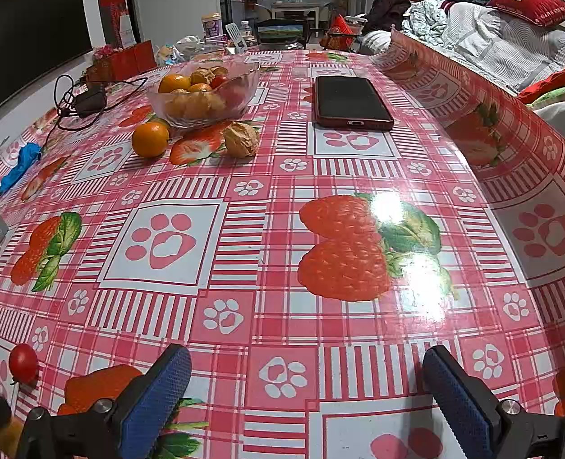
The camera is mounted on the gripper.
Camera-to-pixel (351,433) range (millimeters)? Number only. 82
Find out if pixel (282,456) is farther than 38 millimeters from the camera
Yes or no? Yes.
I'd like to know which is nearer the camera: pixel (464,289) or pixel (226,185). pixel (464,289)
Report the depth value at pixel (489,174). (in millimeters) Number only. 179
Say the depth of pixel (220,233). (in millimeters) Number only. 159
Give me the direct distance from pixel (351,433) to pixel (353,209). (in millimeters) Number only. 124
